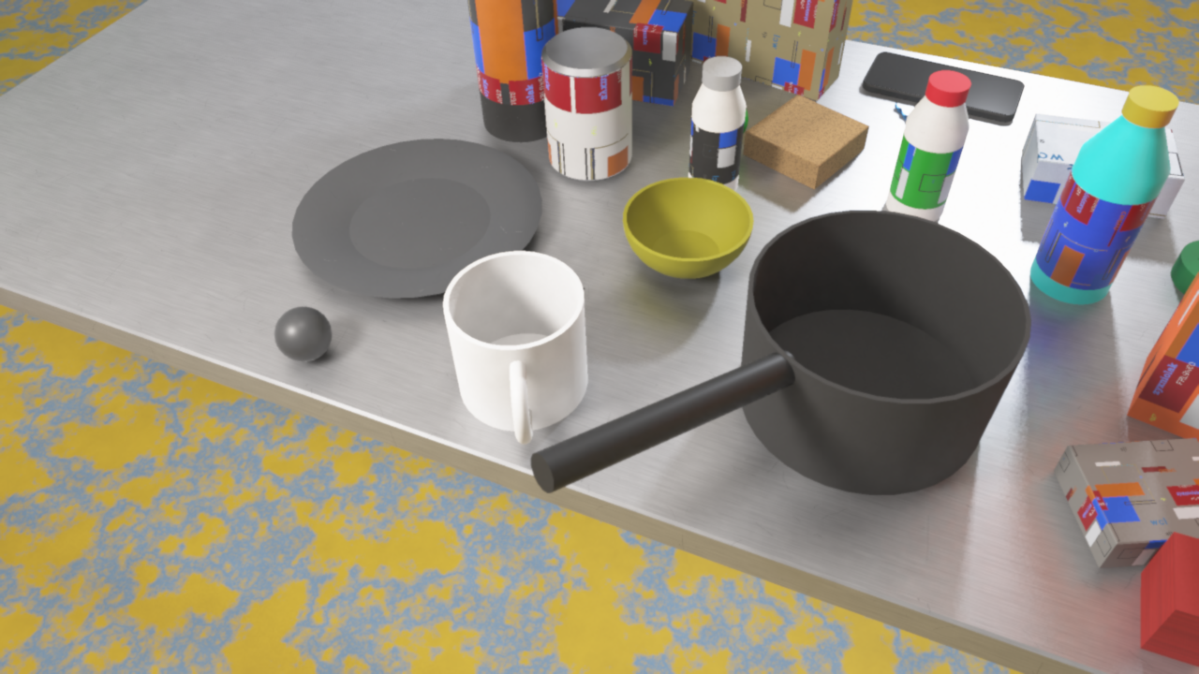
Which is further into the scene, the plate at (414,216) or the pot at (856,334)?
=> The plate.
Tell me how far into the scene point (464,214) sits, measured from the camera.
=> 78.5 cm.
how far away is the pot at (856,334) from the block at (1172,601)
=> 26.2 cm.
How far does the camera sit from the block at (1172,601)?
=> 49.3 cm.
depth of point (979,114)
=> 86.9 cm.
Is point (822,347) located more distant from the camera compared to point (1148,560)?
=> Yes.
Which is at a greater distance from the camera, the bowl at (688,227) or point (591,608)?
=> Point (591,608).
